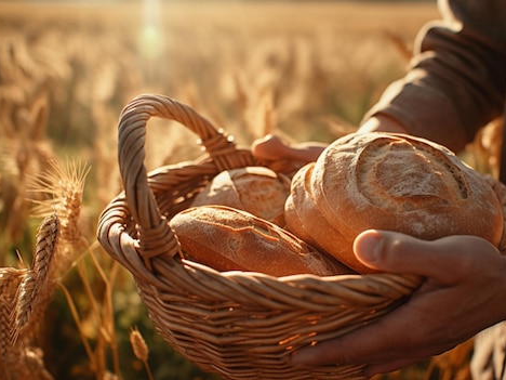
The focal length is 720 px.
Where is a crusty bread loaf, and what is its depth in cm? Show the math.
Pixel: (397, 193)
Opposite edges: (293, 184), (498, 201)
Apparent size = √((498 - 293)² + (201 - 184)²) = 206 px
Actual size ≈ 18.2 cm
Depth = focal length · actual size / apparent size = 720 · 18.2 / 206 = 63.6 cm
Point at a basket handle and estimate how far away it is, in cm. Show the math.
Pixel: (140, 174)
Opposite edges: (146, 265), (176, 101)
Apparent size = √((176 - 146)² + (265 - 101)²) = 167 px
Actual size ≈ 13.0 cm
Depth = focal length · actual size / apparent size = 720 · 13.0 / 167 = 56.0 cm
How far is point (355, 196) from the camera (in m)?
0.632
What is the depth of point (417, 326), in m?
0.541
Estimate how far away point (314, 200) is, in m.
0.661
